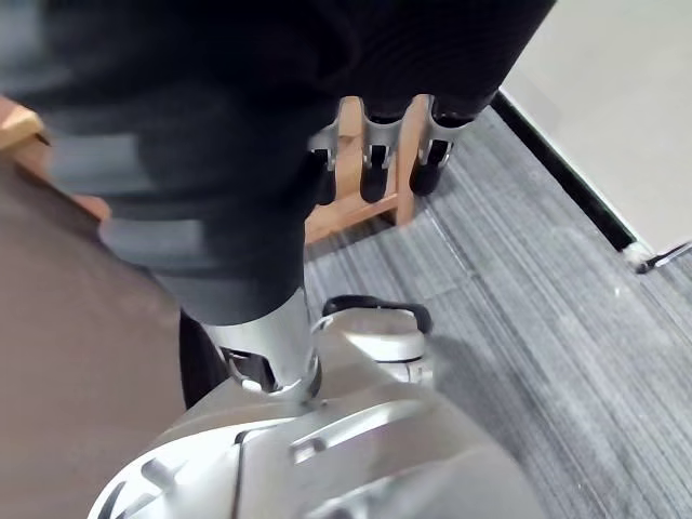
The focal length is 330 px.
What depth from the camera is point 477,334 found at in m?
0.653

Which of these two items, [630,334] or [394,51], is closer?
[394,51]

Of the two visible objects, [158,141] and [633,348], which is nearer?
[158,141]

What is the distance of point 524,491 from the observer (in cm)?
10.3

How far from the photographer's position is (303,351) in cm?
10.0

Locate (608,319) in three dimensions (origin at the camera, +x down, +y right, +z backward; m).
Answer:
(0.093, 0.530, -0.640)

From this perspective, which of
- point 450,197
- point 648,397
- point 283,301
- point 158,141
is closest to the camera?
point 158,141

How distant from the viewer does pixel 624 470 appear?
0.546m

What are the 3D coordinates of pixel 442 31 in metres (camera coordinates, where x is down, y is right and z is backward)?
(-0.047, 0.021, -0.064)

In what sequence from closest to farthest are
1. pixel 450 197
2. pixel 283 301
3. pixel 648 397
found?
1. pixel 283 301
2. pixel 648 397
3. pixel 450 197

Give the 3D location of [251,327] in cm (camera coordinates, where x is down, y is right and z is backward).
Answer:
(1.3, -2.1, -8.0)

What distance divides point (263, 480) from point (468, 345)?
2.074 feet

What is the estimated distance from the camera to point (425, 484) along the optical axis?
8.4 cm

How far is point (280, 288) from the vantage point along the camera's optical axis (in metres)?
0.075

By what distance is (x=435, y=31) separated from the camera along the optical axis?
64mm

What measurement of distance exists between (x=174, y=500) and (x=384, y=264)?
670 mm

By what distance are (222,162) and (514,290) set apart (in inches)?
29.10

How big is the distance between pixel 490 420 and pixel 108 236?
2.233 feet

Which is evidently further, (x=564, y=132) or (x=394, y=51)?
(x=564, y=132)

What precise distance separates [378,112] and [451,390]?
59.3cm

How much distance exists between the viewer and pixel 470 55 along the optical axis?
0.238 feet

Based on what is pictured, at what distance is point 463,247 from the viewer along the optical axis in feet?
2.409

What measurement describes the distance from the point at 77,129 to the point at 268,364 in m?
0.068
